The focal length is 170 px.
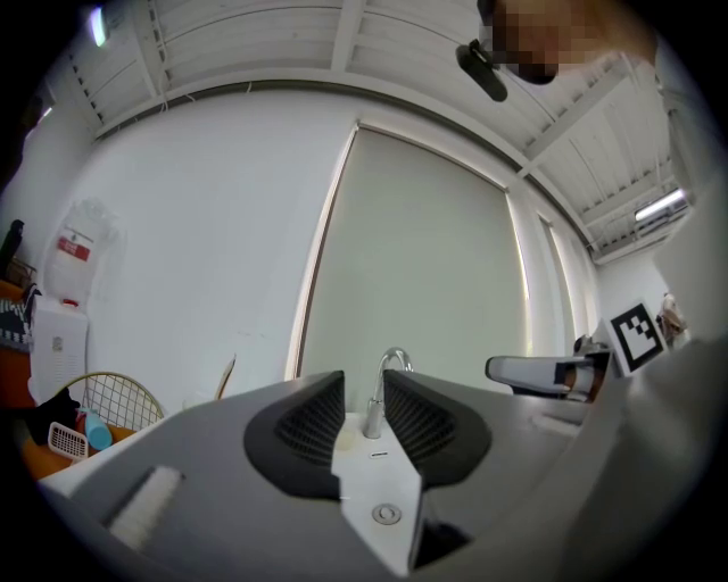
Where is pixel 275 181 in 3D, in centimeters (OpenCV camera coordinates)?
(-34.9, -41.4, 55.1)

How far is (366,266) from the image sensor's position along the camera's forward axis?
2.429ft

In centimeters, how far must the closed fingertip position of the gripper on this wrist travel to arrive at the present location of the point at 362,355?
56.7

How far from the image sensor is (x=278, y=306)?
0.451 meters

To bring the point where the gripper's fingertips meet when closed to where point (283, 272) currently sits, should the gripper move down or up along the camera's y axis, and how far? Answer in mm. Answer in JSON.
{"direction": "up", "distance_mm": 103}

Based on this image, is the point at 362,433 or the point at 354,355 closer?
the point at 362,433

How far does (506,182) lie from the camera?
120.6cm

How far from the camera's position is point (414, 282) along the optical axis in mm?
778

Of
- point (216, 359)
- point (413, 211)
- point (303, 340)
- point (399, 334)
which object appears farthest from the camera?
point (413, 211)

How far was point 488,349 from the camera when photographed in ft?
2.608

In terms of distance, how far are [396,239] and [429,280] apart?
25.7cm

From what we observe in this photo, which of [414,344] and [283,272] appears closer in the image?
[283,272]

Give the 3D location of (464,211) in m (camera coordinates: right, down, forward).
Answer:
(0.667, -0.525, 1.019)

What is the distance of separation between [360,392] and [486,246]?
1.138 metres

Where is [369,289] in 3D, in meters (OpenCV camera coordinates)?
(0.010, 0.002, 0.716)

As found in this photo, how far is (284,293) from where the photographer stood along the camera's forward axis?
464mm

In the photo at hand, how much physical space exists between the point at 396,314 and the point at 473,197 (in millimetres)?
1147

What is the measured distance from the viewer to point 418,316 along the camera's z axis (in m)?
0.739

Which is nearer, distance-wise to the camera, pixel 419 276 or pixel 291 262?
pixel 291 262

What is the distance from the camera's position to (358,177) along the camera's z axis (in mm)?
872

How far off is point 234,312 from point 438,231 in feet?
3.284

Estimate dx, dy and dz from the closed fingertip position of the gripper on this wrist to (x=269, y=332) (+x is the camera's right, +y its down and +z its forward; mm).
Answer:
(-276, 67, 317)

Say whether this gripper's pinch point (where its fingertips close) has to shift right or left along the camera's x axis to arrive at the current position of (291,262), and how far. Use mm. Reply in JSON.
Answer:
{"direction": "left", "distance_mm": 235}

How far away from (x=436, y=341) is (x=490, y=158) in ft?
5.227

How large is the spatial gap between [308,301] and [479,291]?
0.895m

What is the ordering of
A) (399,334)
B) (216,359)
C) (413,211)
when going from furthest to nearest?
(413,211)
(399,334)
(216,359)

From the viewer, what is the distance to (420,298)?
0.765m
